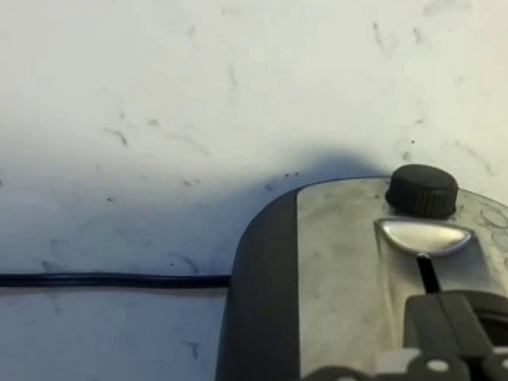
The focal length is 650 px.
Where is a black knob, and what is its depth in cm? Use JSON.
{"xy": [423, 192], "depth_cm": 25.0}
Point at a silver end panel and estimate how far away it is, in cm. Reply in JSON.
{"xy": [344, 290], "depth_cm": 20.9}
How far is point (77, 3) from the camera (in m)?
0.261
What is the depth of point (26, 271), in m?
0.326
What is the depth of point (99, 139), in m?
0.291
